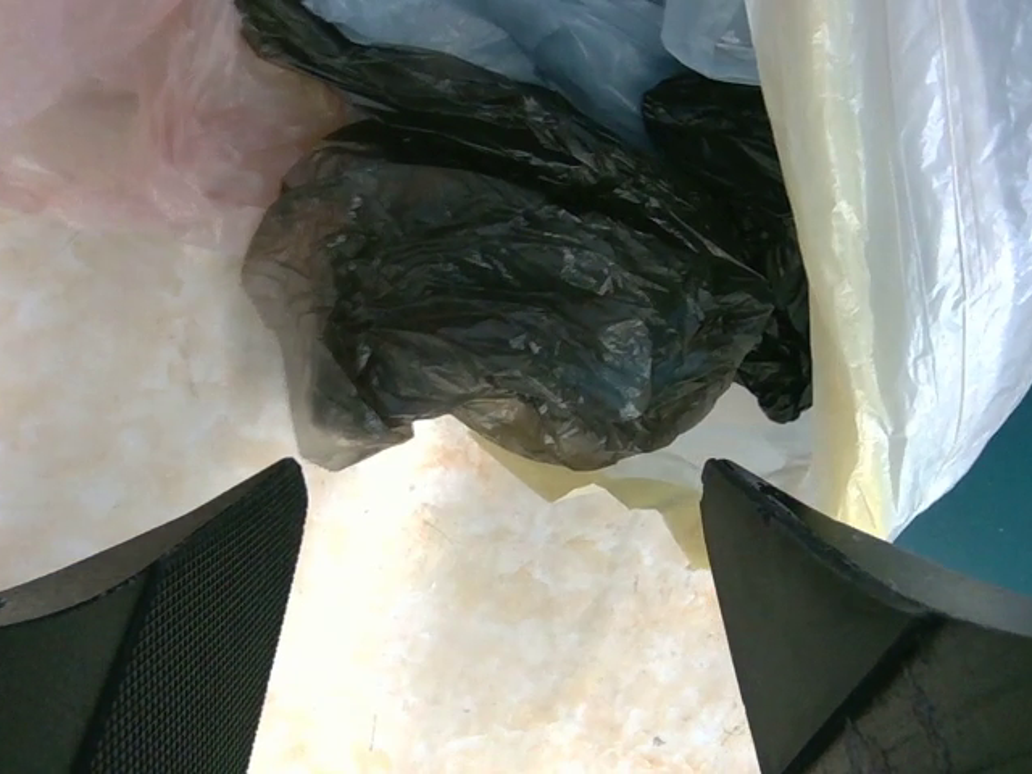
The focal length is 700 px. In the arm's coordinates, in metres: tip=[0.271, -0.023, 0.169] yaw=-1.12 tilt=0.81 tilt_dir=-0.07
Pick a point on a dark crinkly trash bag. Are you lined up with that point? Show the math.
Dark crinkly trash bag: pixel (508, 281)
Going straight down, the gripper lands at: (387, 408)
Gap right in the picture: about 0.028 m
Gap up in the picture: about 0.040 m
Picture right, in the arm's axes = (cos(yaw), sin(yaw)) = (cos(-1.12), sin(-1.12)) = (0.436, -0.900)
Picture up, in the arm's axes = (-sin(yaw), cos(yaw)) = (0.900, 0.436)
Move = gap right * picture right + gap up * picture up = 0.028 * (0.436, -0.900) + 0.040 * (0.900, 0.436) = (0.048, -0.008) m
Goal = tip + move = (0.271, -0.023) + (0.048, -0.008) = (0.319, -0.031) m
Length of the move = sqrt(0.048^2 + (-0.008)^2) = 0.049 m
Lined up (within 0.02 m)? 0.049 >= 0.02, so no
